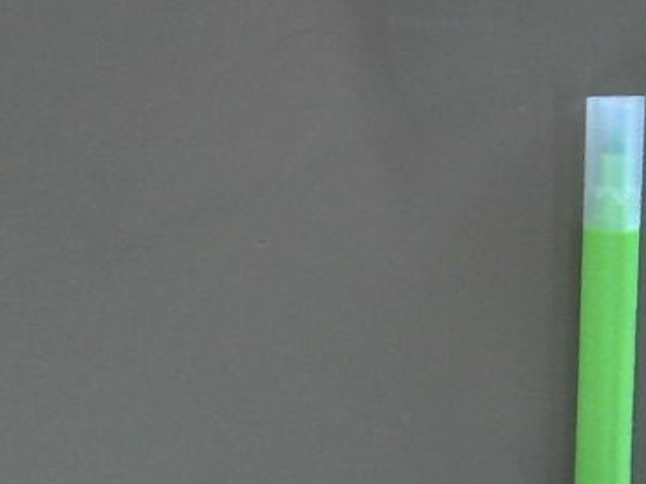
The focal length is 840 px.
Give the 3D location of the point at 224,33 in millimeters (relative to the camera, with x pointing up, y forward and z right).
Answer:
(56, 226, -26)

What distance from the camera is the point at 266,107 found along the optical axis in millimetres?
230

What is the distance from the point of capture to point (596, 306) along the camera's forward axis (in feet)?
0.778

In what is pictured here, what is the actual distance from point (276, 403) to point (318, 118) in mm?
83

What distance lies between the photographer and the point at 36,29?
0.224 metres

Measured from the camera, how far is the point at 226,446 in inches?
9.75

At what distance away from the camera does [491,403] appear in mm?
249

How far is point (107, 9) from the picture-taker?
0.734ft

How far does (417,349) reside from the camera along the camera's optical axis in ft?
0.803

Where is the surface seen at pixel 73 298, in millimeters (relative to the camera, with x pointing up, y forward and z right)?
(-15, 238, -68)

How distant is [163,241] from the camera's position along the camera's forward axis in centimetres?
23.6

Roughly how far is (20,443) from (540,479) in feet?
0.495

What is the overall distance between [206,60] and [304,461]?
0.118 m

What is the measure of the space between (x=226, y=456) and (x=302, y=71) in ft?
0.367

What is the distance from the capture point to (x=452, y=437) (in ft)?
0.821

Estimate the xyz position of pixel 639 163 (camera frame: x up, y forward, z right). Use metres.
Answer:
(0.022, 0.230, 0.089)

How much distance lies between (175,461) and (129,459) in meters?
0.013
